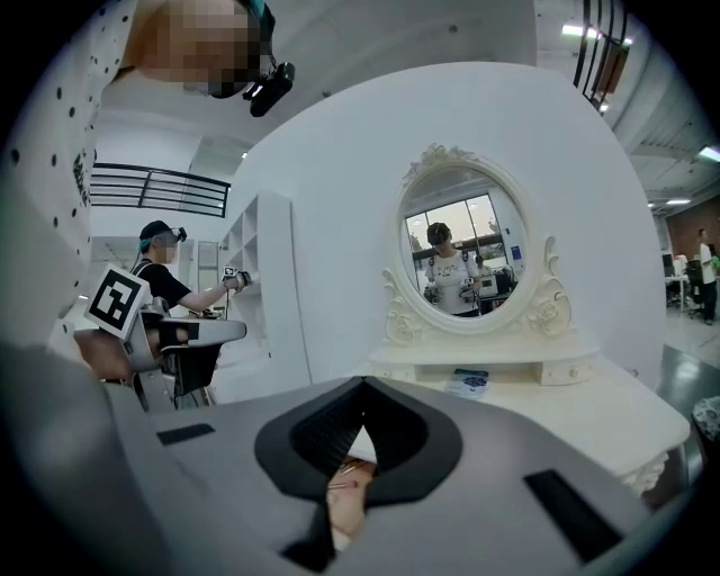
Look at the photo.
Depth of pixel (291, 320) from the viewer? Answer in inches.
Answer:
41.3in or so.
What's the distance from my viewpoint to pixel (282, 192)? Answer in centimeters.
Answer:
Around 122.6cm.
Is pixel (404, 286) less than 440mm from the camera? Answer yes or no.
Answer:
No.
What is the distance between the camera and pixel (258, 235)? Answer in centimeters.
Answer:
Roughly 93.3cm from the viewpoint.
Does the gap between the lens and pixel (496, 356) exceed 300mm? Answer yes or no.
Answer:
Yes.
